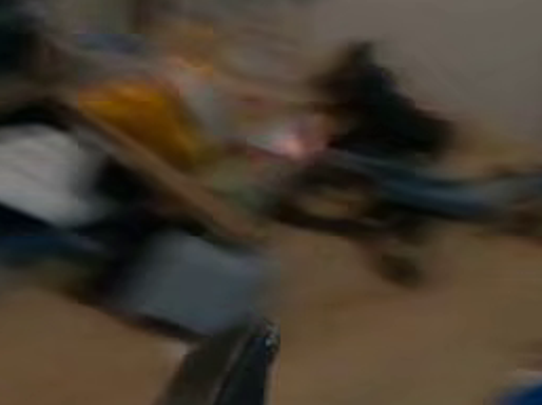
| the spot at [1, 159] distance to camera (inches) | 16.4 |
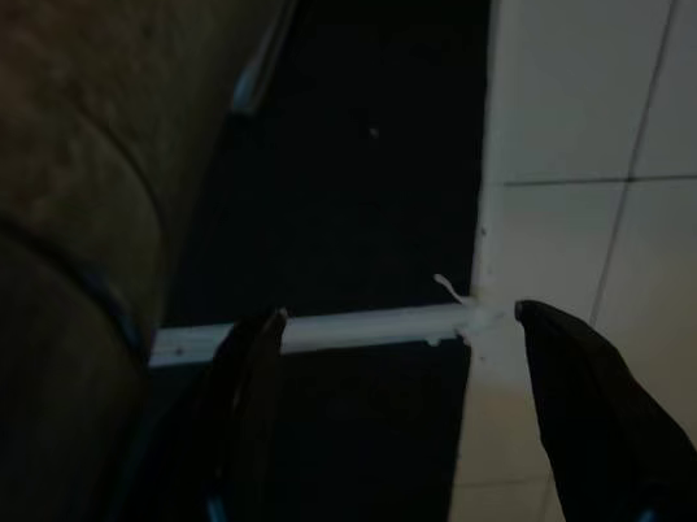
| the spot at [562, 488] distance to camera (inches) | 3.4 |
